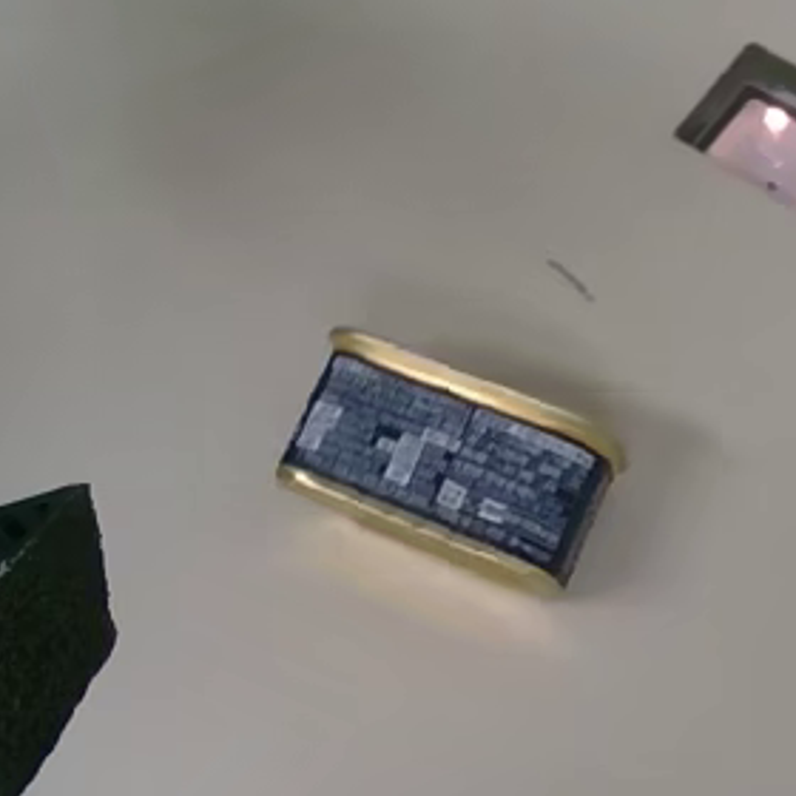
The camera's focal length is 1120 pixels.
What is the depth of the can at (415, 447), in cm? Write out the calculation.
True span: about 9.3 cm
Endpoints: (309, 405), (591, 519)
Span in pixels = sqrt((591 - 309)^2 + (519 - 405)^2) = 304 px
Distance = focal length * true span / span in pixels = 1120 * 9.3 / 304 = 34.3 cm
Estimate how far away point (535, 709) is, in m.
0.365
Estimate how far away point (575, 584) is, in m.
0.375
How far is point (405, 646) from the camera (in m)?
0.373
